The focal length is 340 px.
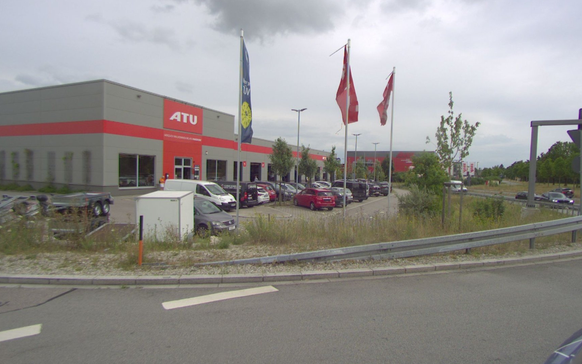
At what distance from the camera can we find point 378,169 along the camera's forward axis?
202ft

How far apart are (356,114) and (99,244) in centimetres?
1128

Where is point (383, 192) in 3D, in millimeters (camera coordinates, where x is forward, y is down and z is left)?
(44754, 1355, -12462)

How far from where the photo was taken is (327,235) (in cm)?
849

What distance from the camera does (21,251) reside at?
679 centimetres

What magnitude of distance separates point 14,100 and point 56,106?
6517mm

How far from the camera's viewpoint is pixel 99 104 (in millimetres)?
26900

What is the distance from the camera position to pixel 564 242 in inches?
316

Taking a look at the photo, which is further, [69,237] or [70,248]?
[70,248]

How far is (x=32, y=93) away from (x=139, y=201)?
28.9 meters

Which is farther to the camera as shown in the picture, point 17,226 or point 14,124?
point 14,124

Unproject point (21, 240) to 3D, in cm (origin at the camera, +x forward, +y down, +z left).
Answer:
(755, 124, 600)

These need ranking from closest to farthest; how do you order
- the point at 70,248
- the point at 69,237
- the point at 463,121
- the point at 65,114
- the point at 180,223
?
the point at 69,237 → the point at 70,248 → the point at 180,223 → the point at 463,121 → the point at 65,114

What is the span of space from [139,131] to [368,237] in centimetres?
2703

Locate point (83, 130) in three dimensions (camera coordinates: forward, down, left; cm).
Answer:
(2783, -408, 1698)

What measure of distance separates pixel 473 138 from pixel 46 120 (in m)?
33.7

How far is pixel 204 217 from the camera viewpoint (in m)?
14.4

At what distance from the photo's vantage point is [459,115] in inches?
460

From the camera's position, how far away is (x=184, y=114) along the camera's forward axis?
34.6 m

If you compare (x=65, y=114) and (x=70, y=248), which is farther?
(x=65, y=114)

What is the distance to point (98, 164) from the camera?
2711 centimetres

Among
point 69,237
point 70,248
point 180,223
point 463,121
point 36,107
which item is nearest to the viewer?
point 69,237

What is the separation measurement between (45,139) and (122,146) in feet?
26.0
